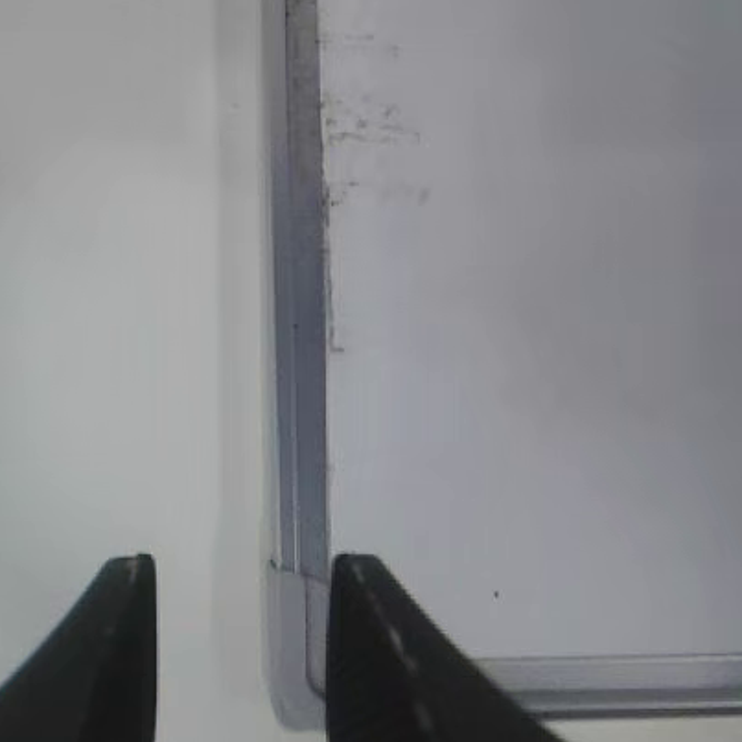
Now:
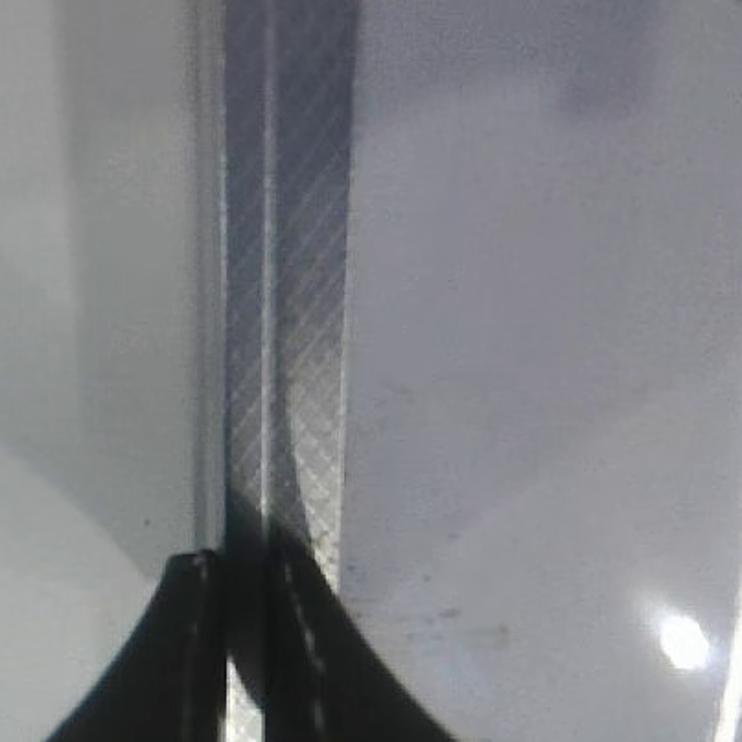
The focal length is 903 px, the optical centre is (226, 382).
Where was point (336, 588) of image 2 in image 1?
[326, 67]
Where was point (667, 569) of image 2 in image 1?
[496, 80]
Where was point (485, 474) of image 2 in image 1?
[395, 21]
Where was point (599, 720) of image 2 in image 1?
[472, 162]
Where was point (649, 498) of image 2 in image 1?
[479, 40]
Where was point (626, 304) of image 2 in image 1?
out of view
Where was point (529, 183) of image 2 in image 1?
out of view
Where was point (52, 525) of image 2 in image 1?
[198, 35]
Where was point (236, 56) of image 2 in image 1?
out of view
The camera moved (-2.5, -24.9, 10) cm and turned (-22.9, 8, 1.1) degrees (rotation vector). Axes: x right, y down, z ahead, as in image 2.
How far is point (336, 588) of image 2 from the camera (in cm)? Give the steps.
Same point in image 1: (326, 67)
Lens distortion: small
With the camera's turn undone = (326, 67) rotated by (22.9, -8, -1.1) degrees = (196, -432)
Parallax in y = -432 − 588 = -1020 px
Pixels from centre = -432 − 382 = -814 px
Depth = (focal length × move down − pixels from centre × move ahead) ÷ parallax = (903 × (-24.9) − (-814) × 10) ÷ (-1020) = (-22484.7 − (-8140)) ÷ (-1020) = -14344.7 ÷ (-1020) = 14.1 cm
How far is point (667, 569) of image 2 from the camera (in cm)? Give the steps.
Same point in image 1: (496, 80)
Lens distortion: small
With the camera's turn undone = (496, 80) rotated by (22.9, -8, -1.1) degrees = (402, -397)
Parallax in y = -397 − 569 = -966 px
Pixels from centre = -397 − 382 = -779 px
Depth = (focal length × move down − pixels from centre × move ahead) ÷ parallax = (903 × (-24.9) − (-779) × 10) ÷ (-966) = (-22484.7 − (-7790)) ÷ (-966) = -14694.7 ÷ (-966) = 15.2 cm
